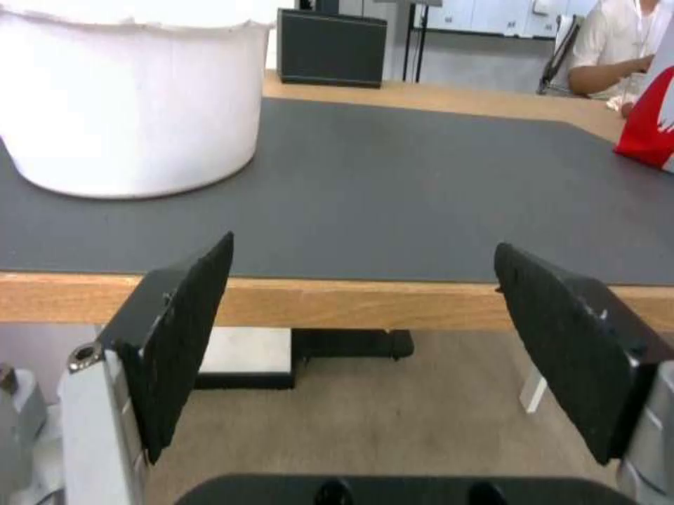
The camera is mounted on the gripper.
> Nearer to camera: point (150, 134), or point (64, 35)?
point (64, 35)
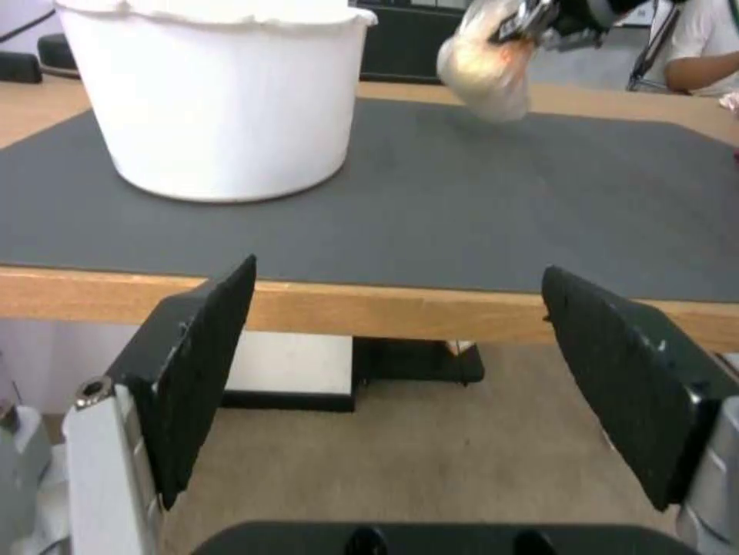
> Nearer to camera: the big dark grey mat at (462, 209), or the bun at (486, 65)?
the big dark grey mat
